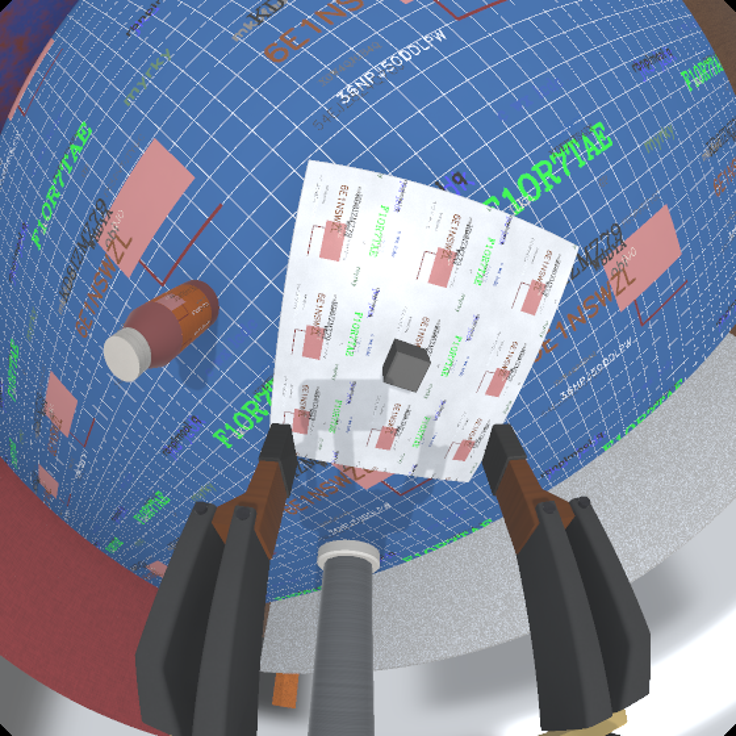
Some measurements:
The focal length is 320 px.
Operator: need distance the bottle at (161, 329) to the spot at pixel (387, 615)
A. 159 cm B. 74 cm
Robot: B
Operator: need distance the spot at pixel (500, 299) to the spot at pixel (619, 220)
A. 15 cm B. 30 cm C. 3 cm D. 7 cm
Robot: A
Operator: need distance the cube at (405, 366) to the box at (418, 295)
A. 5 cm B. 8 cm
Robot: A
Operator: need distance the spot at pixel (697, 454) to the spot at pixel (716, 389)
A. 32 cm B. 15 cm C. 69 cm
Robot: B
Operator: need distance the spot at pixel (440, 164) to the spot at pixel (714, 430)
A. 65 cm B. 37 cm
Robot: A
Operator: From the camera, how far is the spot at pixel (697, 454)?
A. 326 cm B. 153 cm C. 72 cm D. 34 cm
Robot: D
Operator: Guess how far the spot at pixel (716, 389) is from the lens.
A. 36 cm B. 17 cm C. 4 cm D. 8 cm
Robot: A
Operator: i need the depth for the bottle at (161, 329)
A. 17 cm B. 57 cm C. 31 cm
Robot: A
